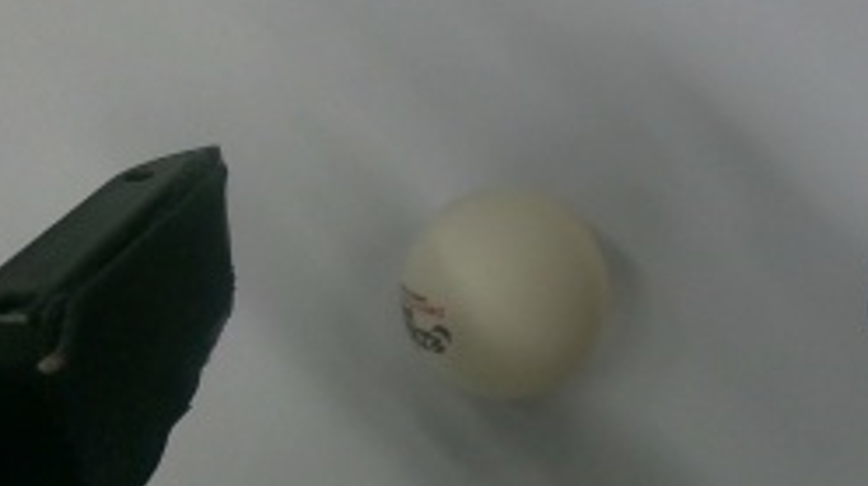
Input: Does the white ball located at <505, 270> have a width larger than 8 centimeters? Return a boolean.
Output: false
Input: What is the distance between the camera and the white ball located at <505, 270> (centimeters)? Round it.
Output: 13
